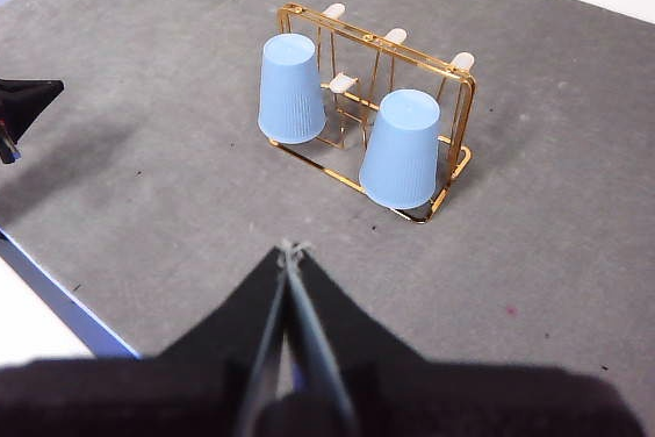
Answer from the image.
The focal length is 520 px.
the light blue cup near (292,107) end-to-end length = 0.119 m
